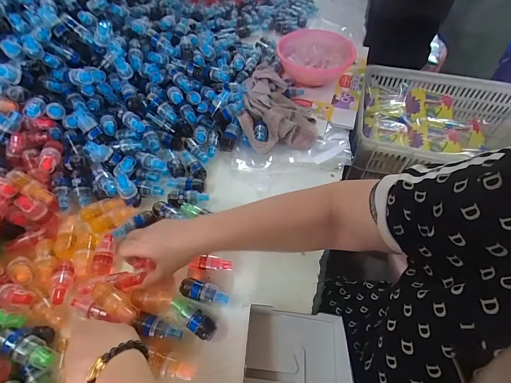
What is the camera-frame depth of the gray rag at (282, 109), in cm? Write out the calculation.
Edge pixels: (252, 73), (310, 147)
True size parallel to the image plane ≈ 22.8 cm
Size in the image = √((310 − 252)² + (147 − 73)²) = 94 px
Focal length ≈ 290 px
Depth = focal length × true size ÷ size in the image = 290 × 22.8 ÷ 94 = 70.3 cm
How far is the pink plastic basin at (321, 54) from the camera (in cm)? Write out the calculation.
Edge pixels: (276, 55), (356, 55)
True size parallel to the image plane ≈ 22.9 cm
Size in the image = 356 − 276 = 80 px
Depth = focal length × true size ÷ size in the image = 290 × 22.9 ÷ 80 = 83.0 cm
